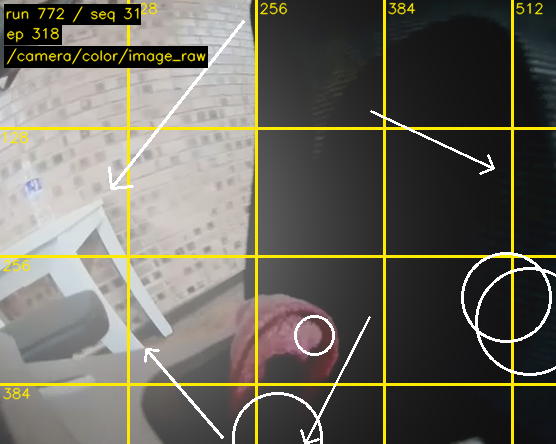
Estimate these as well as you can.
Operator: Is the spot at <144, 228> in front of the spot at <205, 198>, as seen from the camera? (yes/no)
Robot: yes
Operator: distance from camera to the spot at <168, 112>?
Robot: The camera is 28.5 in from the spot at <168, 112>.
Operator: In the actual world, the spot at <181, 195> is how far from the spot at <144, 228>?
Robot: My estimate is 9.3 in.
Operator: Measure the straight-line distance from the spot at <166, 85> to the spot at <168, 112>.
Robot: Straight line: 5.3 in.
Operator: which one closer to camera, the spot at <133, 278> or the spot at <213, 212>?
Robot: The spot at <133, 278> is in front.
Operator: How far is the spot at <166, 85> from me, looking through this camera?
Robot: The spot at <166, 85> sits about 27.0 in away.
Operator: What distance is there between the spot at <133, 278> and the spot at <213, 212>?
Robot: roughly 20.1 in
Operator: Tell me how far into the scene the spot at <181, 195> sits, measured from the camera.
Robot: Somewhere near 33.2 in.
